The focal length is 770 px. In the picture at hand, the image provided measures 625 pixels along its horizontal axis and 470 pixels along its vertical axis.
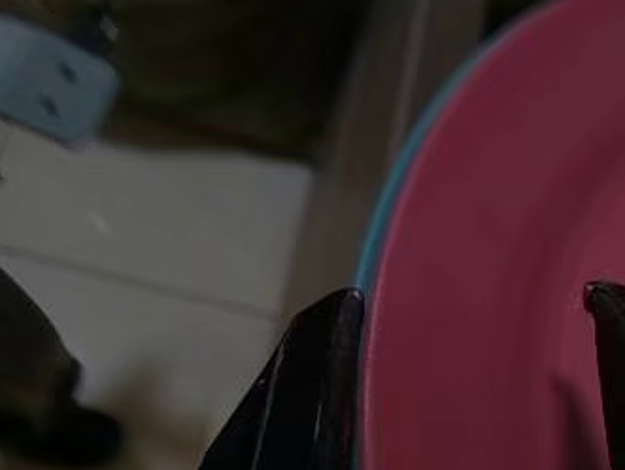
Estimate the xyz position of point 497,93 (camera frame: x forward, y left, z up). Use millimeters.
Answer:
(130, -33, 25)

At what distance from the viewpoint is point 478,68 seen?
129 millimetres

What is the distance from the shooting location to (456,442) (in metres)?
0.11

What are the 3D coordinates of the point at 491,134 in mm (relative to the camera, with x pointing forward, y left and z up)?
(129, -31, 18)

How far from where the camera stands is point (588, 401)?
0.408 ft

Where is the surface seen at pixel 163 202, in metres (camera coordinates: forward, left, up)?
(0.946, 0.175, 0.040)

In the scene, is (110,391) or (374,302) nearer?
(374,302)

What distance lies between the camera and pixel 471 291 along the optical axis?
0.12 meters

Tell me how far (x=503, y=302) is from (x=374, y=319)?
0.03 meters

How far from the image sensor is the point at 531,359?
12.2 cm

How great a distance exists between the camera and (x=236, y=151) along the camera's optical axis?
3.245ft

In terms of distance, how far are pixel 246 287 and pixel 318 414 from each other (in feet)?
2.77

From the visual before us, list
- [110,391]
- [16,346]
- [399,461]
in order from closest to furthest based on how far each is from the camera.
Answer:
[399,461]
[16,346]
[110,391]

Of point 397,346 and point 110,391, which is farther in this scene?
point 110,391

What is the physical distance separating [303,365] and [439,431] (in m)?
0.03

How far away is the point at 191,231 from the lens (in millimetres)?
938

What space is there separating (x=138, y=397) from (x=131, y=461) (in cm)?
6.6

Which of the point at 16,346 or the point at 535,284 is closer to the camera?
the point at 535,284

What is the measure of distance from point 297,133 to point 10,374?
1.705ft

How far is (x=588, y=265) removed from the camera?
13.6 cm

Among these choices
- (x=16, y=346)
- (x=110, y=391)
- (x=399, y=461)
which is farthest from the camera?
(x=110, y=391)

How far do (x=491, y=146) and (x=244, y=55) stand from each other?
750mm

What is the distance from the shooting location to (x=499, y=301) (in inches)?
4.82
